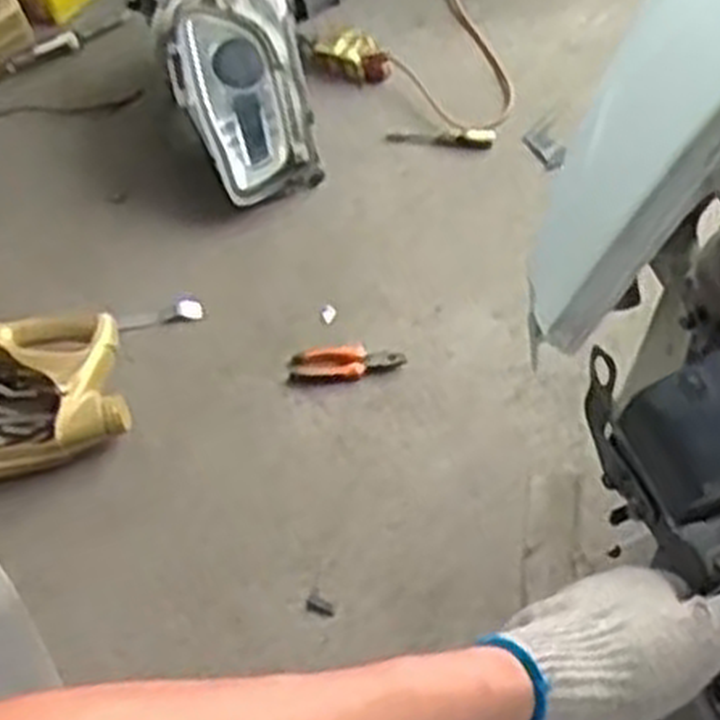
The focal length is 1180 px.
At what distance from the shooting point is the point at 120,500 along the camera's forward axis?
1628mm

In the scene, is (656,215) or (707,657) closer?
(707,657)

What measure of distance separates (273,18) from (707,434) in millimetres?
1342

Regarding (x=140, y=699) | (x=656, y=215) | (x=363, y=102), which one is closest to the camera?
(x=140, y=699)

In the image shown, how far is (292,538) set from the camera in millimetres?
1520

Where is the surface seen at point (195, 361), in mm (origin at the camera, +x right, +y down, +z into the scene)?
(-225, 3, 1631)

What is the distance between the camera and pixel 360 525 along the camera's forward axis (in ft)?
4.926

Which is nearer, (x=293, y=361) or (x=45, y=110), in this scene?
(x=293, y=361)

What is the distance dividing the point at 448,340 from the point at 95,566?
570 mm

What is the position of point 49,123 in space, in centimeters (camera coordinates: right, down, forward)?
(-50.4, -38.3, 196.3)

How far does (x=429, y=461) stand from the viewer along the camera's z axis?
1.528 metres

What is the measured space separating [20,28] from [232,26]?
46.9 cm

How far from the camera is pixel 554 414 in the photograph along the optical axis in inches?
59.68

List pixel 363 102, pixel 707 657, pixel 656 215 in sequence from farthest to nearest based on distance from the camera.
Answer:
pixel 363 102, pixel 656 215, pixel 707 657

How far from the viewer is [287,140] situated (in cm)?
170.4

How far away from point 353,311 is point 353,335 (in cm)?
7.4

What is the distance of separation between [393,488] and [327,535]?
0.105m

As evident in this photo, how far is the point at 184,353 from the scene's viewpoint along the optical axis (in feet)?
5.370

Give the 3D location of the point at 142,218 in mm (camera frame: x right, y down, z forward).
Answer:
(-325, -211, 1796)

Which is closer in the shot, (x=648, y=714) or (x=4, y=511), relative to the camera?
(x=648, y=714)

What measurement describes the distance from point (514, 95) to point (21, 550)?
38.20 inches

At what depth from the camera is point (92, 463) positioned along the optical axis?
164.2 centimetres

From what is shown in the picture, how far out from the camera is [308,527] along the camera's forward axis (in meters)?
1.523
